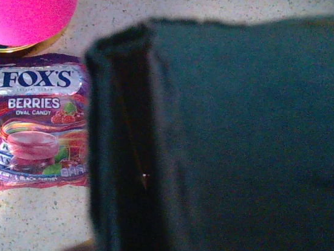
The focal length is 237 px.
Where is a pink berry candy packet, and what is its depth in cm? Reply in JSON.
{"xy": [33, 121], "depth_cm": 25.2}
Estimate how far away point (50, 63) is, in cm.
26.7
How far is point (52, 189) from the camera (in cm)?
29.0
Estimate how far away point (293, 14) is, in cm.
33.3
